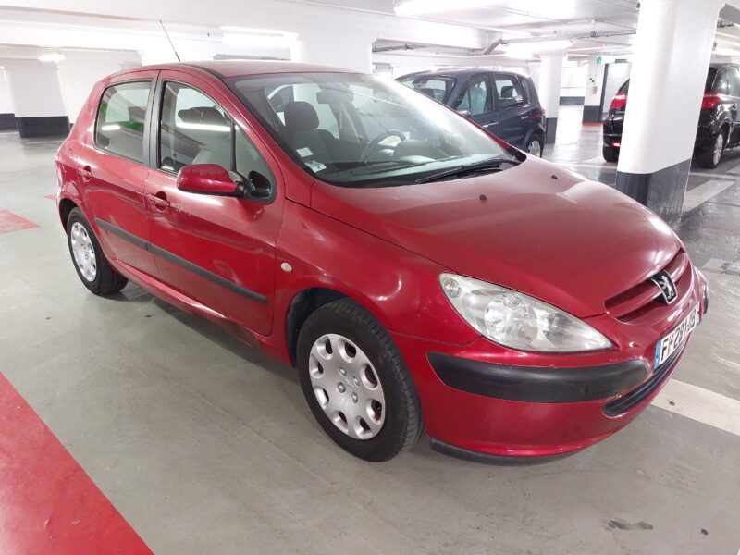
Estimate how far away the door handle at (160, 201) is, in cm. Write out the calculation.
Edges: (148, 202), (170, 202)
True size ≈ 10.9 cm
Size in the image = 170 - 148 = 22 px
Focal length ≈ 530 px
Depth = focal length * true size / size in the image = 530 * 10.9 / 22 = 262.6 cm
